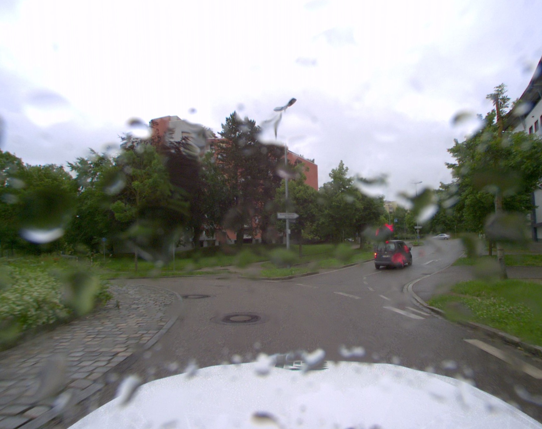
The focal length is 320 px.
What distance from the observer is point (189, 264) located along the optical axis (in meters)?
29.4

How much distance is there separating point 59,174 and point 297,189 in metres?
50.1

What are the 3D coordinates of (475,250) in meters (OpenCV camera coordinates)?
(15.42, 2.68, 22.44)

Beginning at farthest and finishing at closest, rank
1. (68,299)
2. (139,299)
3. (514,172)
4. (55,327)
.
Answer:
(514,172) → (139,299) → (68,299) → (55,327)

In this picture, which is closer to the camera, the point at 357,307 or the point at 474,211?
the point at 357,307

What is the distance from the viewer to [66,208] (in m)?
49.1

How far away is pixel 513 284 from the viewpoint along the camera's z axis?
27.7 ft

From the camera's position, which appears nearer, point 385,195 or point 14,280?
point 14,280

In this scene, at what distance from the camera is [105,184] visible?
143 feet

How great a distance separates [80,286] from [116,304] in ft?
3.00

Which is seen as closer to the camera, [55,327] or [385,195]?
[55,327]

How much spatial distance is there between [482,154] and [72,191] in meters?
54.0

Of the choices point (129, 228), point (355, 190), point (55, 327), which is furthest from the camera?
point (355, 190)

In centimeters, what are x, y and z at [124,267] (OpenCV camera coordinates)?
(-1267, 466, 2866)

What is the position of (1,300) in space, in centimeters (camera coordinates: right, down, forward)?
(-454, 145, 568)

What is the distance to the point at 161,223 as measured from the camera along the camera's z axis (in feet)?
121

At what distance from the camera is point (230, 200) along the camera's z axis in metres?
44.6

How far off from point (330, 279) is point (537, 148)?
9.37 m

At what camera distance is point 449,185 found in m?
22.2

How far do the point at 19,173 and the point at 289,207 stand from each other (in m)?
22.5

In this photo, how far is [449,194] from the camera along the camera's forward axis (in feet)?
71.7

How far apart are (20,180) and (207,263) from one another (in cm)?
1587

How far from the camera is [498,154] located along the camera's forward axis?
9386mm
